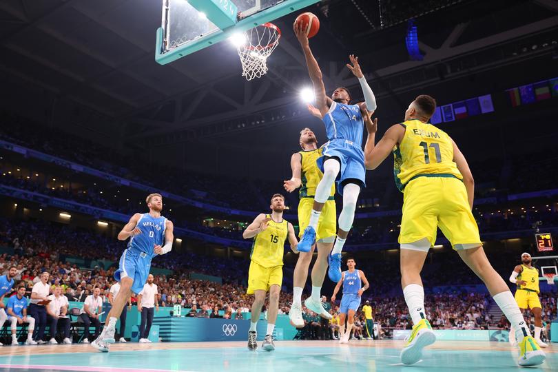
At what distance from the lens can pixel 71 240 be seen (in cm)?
2716

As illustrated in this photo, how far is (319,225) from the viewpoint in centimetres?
579

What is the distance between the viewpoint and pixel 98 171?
99.0 feet

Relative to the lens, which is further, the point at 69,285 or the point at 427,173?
the point at 69,285

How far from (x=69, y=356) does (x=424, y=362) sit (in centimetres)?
413

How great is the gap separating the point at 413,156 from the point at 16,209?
32436 mm

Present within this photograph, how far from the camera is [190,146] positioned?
4131cm

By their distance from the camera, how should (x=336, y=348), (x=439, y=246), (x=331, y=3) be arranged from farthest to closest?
(x=439, y=246) > (x=331, y=3) > (x=336, y=348)

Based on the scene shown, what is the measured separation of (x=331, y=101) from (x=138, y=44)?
69.6ft

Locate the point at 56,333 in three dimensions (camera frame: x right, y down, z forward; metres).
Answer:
(-6.47, 4.31, 12.16)

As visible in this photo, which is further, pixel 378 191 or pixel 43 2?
pixel 378 191

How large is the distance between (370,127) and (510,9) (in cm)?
2288

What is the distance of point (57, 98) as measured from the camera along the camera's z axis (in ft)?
103

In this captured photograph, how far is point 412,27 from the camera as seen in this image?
18.5m

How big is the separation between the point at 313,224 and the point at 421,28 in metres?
17.0

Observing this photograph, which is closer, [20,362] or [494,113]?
[20,362]

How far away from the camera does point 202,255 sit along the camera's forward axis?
38500 millimetres

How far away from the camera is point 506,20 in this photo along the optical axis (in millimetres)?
23812

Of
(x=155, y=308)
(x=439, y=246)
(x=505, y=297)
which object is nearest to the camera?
(x=505, y=297)

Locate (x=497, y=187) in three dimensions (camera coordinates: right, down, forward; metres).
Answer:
(19.20, 0.09, 36.66)

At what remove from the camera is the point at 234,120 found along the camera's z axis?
30531 mm

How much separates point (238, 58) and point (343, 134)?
809 inches

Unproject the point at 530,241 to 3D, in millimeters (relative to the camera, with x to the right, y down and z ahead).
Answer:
(21915, 4840, 36438)
